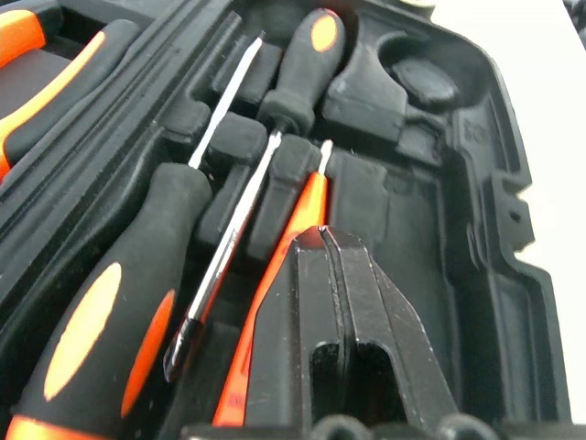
> I want to know how far the slim orange tester screwdriver at (310, 203) is from the camera. Roughly is fine.
Roughly 12 cm from the viewpoint.
> Calculate the distance from the slim orange tester screwdriver at (310, 203) to the point at (524, 360). Roughly is fine.
They're about 8 cm apart.
> Please tell me the depth of the point at (31, 146) as seen from the camera. Roughly is fine.
10 cm from the camera.
> Is the point at (9, 319) farther from the camera than the point at (385, 19)?
No
> distance from camera to the point at (524, 360)? Roughly is fine.
Roughly 10 cm from the viewpoint.
> Tell me if the point at (510, 315) is beyond 20 cm from the camera.
No
> How far into the scene is the point at (132, 187), counting from the camera? Roughly is fine.
About 11 cm from the camera.
